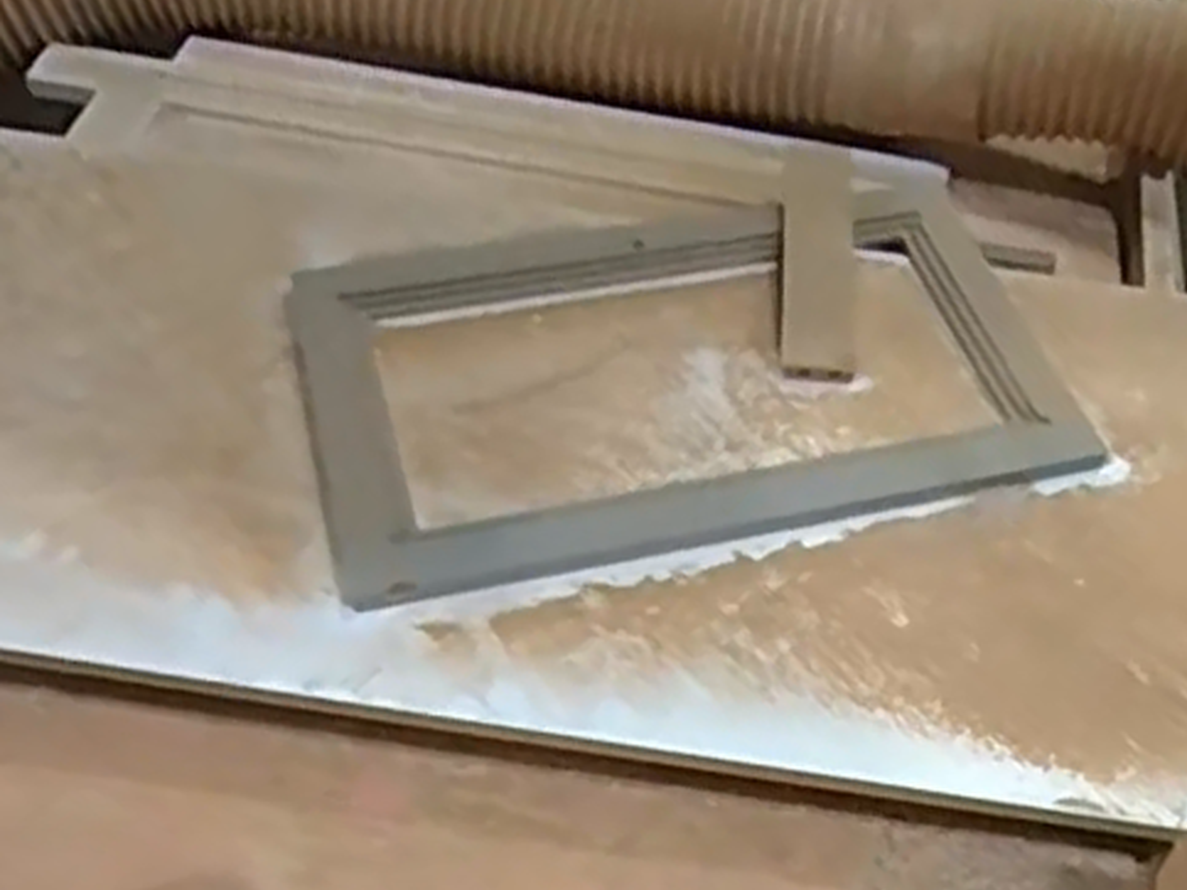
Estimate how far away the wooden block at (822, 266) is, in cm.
84.5
